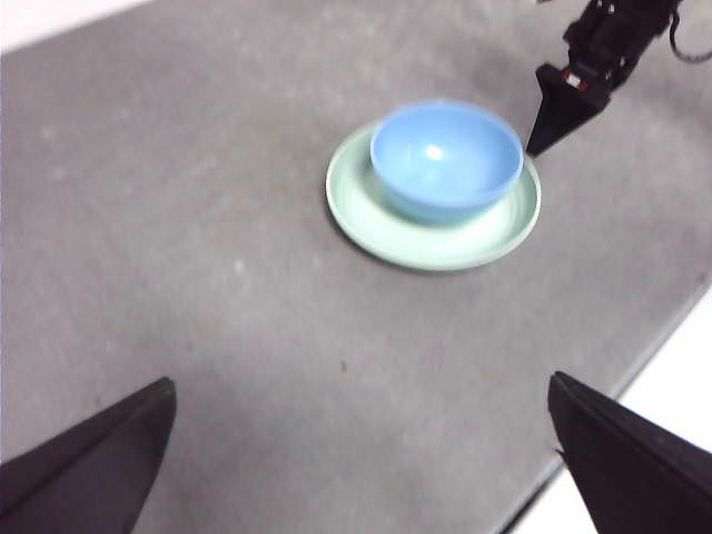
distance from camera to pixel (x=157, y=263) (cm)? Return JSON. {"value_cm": 44.9}
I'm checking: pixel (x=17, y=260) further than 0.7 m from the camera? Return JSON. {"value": false}
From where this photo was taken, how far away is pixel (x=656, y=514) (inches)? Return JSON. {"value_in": 3.3}
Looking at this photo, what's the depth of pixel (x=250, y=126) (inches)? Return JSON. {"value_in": 22.1}
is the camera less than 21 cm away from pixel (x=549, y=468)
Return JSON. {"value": false}
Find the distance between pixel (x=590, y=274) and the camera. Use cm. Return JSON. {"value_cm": 44.4}
